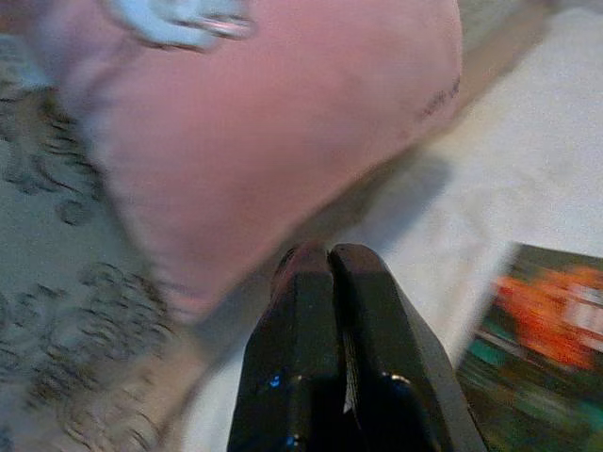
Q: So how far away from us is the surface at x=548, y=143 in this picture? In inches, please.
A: 18.7
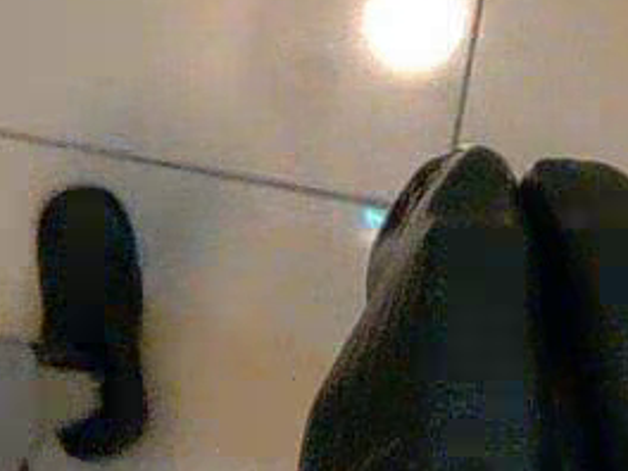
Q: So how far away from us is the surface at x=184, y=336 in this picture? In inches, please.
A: 28.1
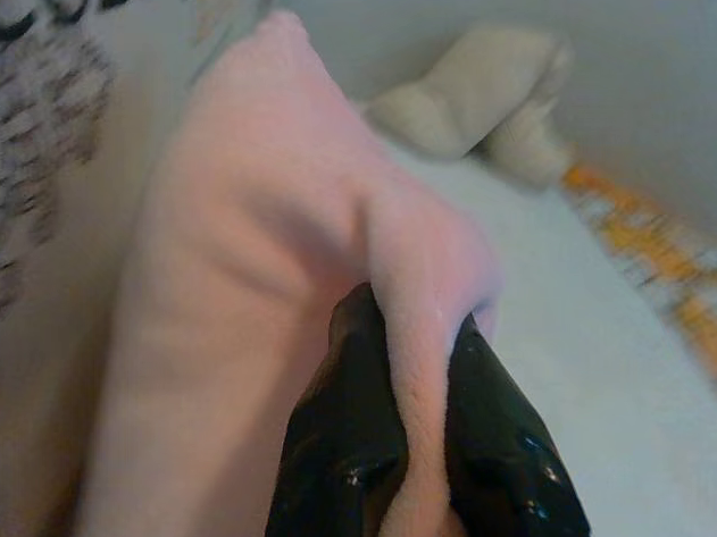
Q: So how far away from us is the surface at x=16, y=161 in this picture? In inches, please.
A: 6.6
